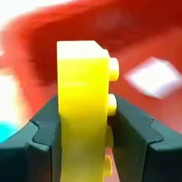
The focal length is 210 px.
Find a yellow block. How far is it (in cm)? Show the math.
Position in the image: (82, 95)
Edge pixels: (58, 112), (114, 110)
Apparent size = sqrt((114 - 58)**2 + (112 - 110)**2) = 56 px
Physical size ~ 2.2 cm
Depth = focal length * physical size / apparent size = 210 * 2.2 / 56 = 8.3 cm
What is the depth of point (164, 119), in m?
0.403
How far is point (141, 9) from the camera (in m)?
0.349
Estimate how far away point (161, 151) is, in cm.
5.2
